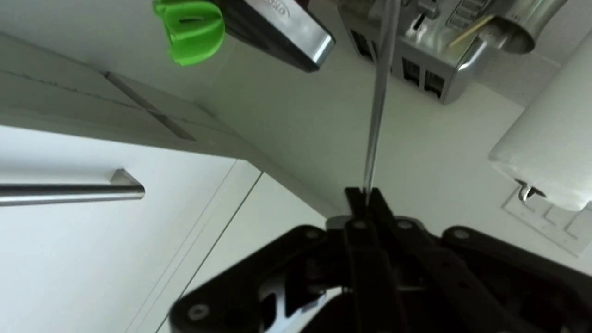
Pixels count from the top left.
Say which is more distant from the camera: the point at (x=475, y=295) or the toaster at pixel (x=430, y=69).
The toaster at pixel (x=430, y=69).
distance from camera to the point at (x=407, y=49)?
543 mm.
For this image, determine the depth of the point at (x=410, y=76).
684 mm.
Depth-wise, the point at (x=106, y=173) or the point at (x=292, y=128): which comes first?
The point at (x=106, y=173).
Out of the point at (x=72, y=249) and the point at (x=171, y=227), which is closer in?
The point at (x=72, y=249).
